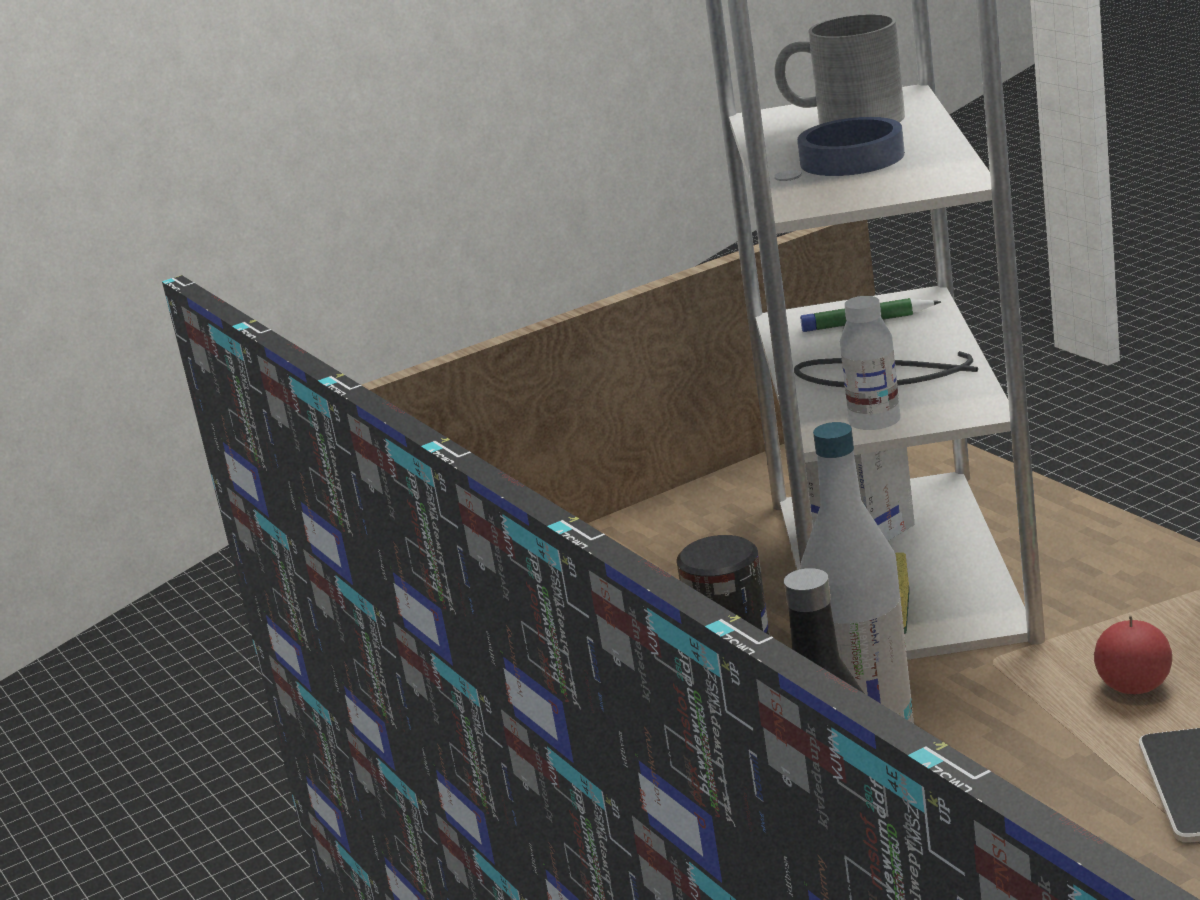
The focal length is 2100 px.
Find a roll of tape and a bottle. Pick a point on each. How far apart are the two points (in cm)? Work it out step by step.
Roll of tape: pixel (851, 146), depth ~ 179.3 cm
Bottle: pixel (868, 366), depth ~ 179.5 cm
Difference in the image plane ~ 18.8 cm
Depth difference = 179.5 - 179.3 = 0.2 cm
Total distance = sqrt(difference in the image plane**2 + depth difference**2) = sqrt(18.8**2 + 0.2**2) = 18.8 cm
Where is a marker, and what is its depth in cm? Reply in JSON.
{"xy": [886, 308], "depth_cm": 203.9}
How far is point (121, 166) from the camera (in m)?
3.778
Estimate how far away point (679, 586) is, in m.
1.243
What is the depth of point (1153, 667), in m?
1.745
